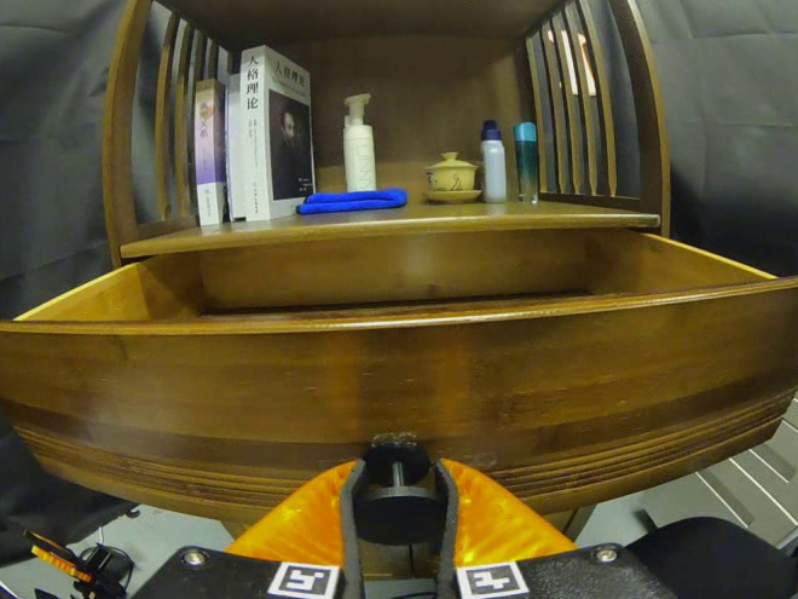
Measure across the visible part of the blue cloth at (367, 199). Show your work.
True size ~ 14.3 cm
Edge pixels: (299, 205), (407, 197)
Size in pixels = sqrt((407 - 299)**2 + (205 - 197)**2) = 108 px
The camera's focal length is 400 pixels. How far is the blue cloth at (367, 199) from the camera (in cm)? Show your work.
Depth = focal length * true size / size in pixels = 400 * 14.3 / 108 = 53.0 cm
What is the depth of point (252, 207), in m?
0.454
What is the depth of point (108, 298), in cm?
26.5
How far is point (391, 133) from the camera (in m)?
0.622
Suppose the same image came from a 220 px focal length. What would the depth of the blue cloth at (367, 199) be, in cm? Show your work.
Depth = focal length * true size / size in pixels = 220 * 14.3 / 108 = 29.1 cm
